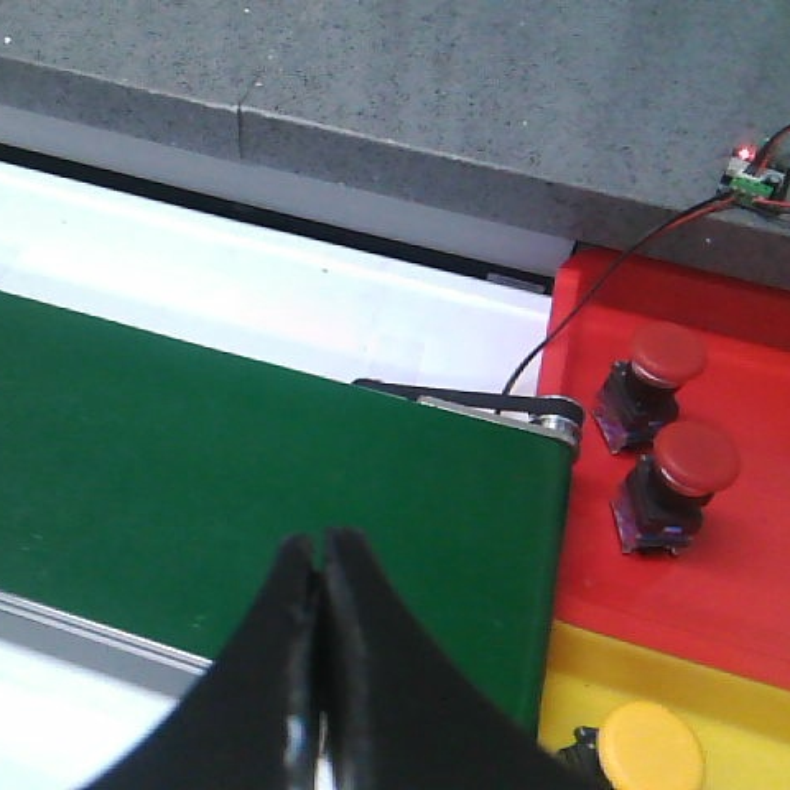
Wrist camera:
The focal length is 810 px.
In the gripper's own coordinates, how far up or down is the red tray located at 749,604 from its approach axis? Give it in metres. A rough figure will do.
0.18 metres down
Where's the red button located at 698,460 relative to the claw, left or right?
right
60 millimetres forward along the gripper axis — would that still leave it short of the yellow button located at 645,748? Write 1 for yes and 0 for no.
1
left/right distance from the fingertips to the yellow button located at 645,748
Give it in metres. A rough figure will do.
0.12 metres to the right
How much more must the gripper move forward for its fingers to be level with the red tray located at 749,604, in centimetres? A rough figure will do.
25 centimetres
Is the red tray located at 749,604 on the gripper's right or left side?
right
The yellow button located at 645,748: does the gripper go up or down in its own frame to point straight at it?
down
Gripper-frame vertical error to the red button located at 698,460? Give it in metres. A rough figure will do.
0.10 metres down
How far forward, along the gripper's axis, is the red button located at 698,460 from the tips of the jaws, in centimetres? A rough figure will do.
24 centimetres
